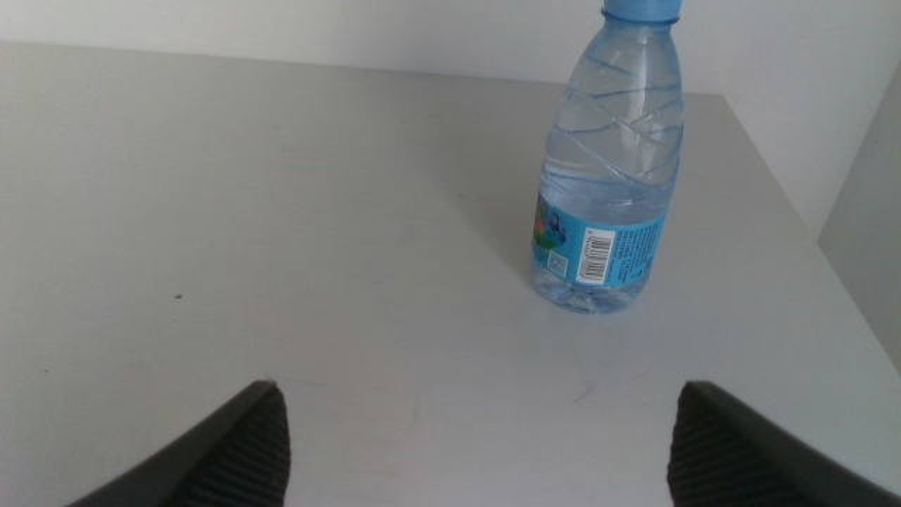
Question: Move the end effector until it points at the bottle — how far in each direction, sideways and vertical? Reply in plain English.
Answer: Pointing the fingers straight at the bottle calls for a shift of 2.6 in right and 1.0 in up.

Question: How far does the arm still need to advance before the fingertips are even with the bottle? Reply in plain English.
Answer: The fingertips would come level with the bottle after a forward move of 7.0 in.

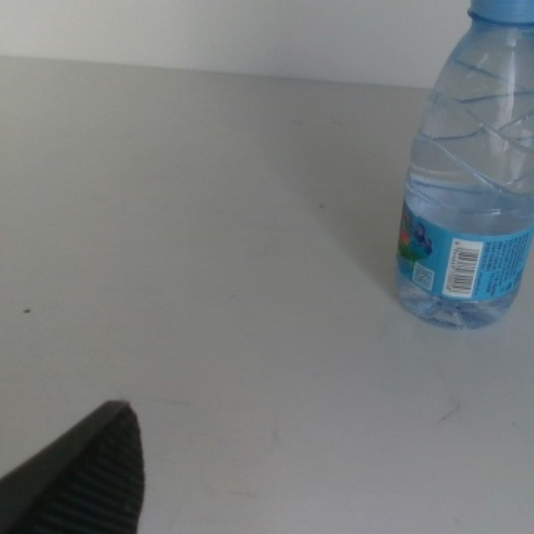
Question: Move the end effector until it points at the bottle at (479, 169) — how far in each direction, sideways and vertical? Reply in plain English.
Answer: Pointing the fingers straight at the bottle at (479, 169) calls for a shift of 2.5 in right and 0.5 in up.

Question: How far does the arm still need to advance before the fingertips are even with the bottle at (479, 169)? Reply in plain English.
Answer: The fingertips would come level with the bottle at (479, 169) after a forward move of 7.2 in.

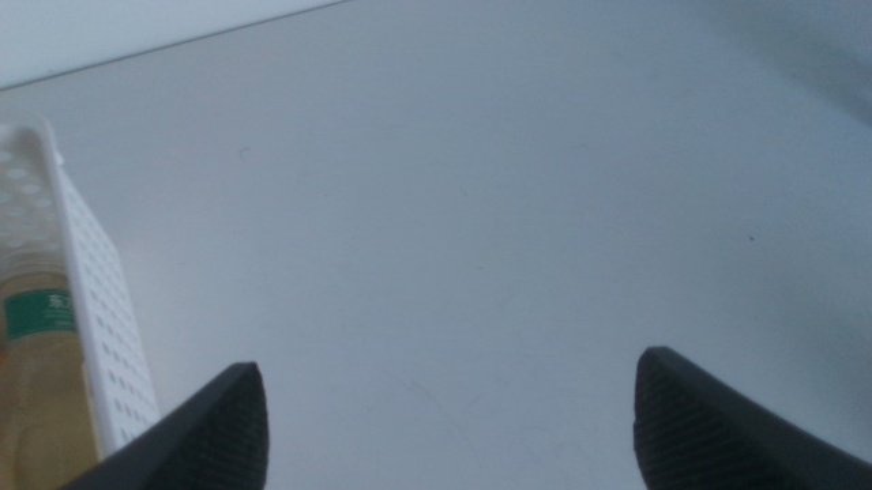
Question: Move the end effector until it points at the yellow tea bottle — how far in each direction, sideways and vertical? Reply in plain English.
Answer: Pointing the fingers straight at the yellow tea bottle calls for a shift of 7.5 in left and 4.7 in down.

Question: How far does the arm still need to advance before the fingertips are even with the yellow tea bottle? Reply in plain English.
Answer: The fingertips would come level with the yellow tea bottle after a forward move of 5.7 in.

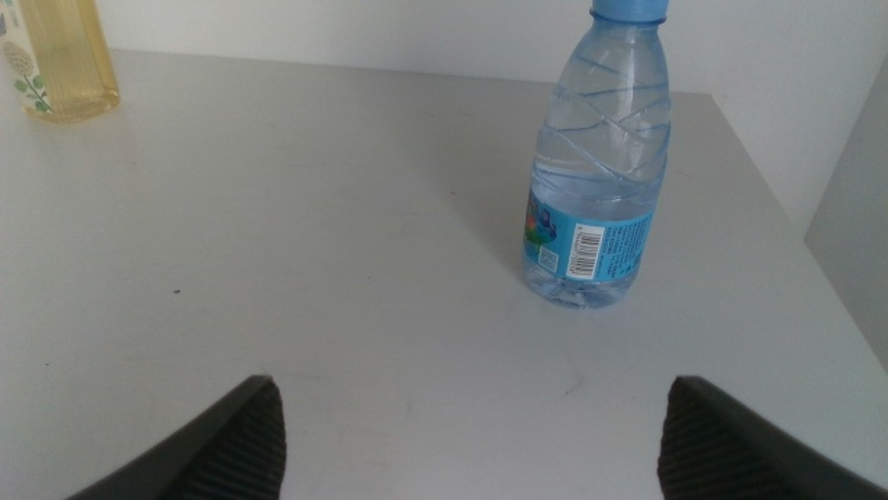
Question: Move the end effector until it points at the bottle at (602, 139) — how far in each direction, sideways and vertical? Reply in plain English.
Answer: Pointing the fingers straight at the bottle at (602, 139) calls for a shift of 2.5 in right and 0.9 in up.

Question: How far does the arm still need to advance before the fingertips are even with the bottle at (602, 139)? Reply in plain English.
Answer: The fingertips would come level with the bottle at (602, 139) after a forward move of 7.1 in.

